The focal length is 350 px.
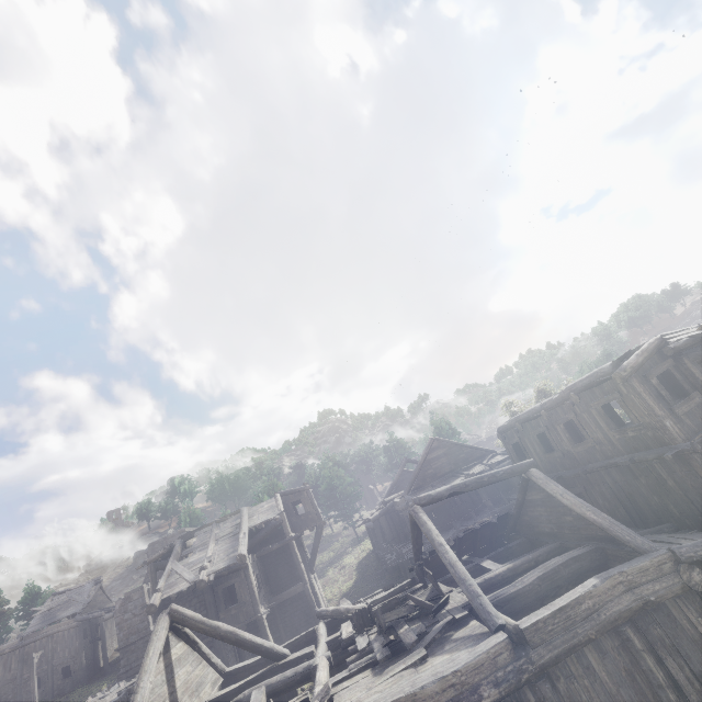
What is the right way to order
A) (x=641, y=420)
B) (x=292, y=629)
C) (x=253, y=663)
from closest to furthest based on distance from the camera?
(x=641, y=420)
(x=253, y=663)
(x=292, y=629)

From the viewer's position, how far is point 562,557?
428 inches

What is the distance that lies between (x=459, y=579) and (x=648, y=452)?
7.49m

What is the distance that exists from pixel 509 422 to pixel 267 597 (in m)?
17.8

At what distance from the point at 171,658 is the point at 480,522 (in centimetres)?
1244

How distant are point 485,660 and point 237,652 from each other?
63.4 feet

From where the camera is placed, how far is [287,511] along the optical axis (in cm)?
2558

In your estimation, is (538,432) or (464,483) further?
(538,432)

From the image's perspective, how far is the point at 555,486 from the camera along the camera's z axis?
12.4 metres

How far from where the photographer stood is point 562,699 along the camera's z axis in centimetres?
745

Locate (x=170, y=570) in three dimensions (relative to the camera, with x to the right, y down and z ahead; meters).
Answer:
(-10.71, 13.06, 20.84)

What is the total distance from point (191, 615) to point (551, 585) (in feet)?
38.1

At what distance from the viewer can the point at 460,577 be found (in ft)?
32.5

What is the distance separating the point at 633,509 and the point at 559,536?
9.00 feet

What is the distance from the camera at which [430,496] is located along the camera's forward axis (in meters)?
13.5

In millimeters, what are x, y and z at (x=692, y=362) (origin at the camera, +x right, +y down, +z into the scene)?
(11225, 378, 11531)

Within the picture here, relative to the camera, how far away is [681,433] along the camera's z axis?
10.6m

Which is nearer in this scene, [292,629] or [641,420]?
[641,420]

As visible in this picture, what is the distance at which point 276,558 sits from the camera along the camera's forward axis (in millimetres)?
24109

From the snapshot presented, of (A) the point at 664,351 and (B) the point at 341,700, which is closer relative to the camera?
(B) the point at 341,700

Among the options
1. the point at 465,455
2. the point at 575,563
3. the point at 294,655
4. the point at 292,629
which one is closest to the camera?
the point at 575,563

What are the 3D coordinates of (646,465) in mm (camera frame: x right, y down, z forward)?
(9777, 3791, 11609)

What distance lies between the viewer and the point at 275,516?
23.0m
